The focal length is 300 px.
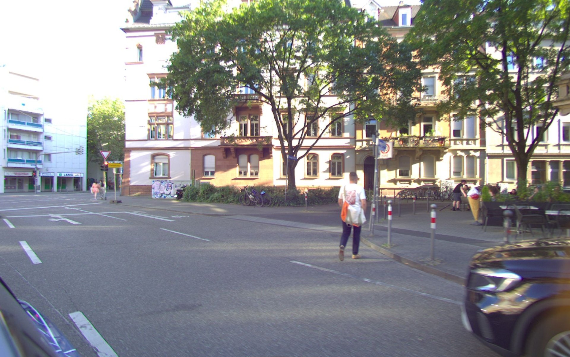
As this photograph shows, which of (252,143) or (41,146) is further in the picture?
(41,146)

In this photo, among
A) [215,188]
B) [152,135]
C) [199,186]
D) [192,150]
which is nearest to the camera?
[199,186]

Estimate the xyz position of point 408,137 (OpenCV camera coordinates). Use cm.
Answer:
(1158, -353, 2693)

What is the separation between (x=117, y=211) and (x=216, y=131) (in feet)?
48.3

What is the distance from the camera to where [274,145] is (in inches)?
1152

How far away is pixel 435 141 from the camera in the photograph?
27.0 m

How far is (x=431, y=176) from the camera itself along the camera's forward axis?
28023mm

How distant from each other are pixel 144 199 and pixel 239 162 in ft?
30.9

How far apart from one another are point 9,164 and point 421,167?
5487 centimetres

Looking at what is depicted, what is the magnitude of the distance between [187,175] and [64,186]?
128 ft

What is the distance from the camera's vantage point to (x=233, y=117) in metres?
29.6

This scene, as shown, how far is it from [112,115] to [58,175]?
46.9 feet

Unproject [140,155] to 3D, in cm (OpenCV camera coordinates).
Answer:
(-1441, -218, 3056)

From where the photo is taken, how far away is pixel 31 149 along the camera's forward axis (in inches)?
1788

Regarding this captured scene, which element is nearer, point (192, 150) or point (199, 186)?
point (199, 186)

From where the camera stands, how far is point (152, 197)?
2573 centimetres

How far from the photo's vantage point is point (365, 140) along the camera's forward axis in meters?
28.3

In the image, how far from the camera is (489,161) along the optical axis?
89.6 feet

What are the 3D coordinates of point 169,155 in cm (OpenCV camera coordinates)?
(-1133, -220, 3026)

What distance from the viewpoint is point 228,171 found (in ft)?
96.8

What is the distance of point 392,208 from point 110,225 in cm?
951

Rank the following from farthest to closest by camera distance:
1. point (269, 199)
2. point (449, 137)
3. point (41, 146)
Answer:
point (41, 146)
point (449, 137)
point (269, 199)

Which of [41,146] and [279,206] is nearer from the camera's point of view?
[279,206]
